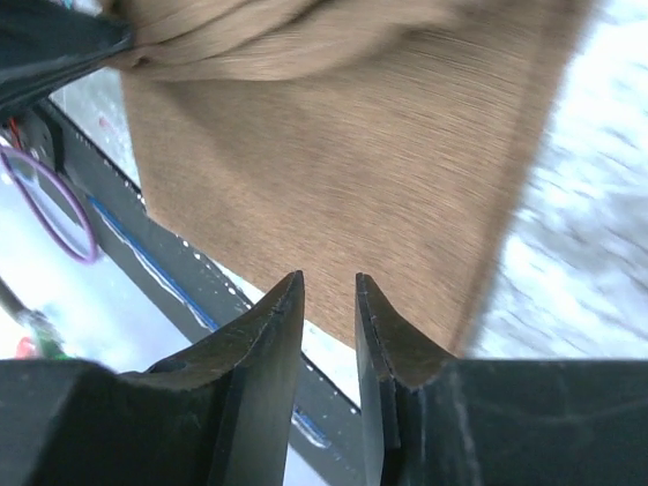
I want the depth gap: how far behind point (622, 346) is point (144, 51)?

56 millimeters

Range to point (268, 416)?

99 millimeters

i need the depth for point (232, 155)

260 millimeters

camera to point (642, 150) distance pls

136 millimeters

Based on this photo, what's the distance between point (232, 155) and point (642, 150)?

197 millimeters

